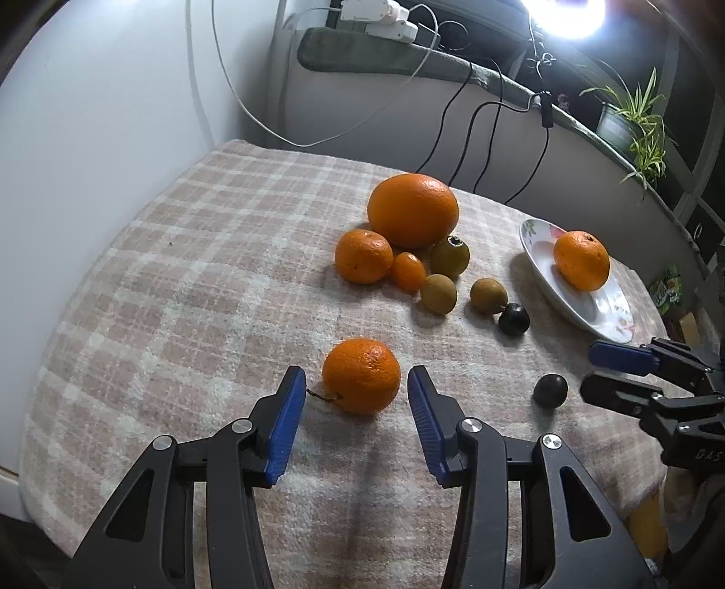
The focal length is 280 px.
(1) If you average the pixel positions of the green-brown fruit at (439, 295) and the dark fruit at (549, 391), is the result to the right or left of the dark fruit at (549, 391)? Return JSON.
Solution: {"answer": "left"}
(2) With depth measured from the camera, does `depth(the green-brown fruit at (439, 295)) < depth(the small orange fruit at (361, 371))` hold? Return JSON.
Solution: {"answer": "no"}
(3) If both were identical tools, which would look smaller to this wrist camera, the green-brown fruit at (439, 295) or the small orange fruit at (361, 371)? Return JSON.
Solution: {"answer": "the green-brown fruit"}
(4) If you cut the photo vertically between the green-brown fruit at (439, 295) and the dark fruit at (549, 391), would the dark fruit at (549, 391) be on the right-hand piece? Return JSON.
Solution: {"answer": "yes"}
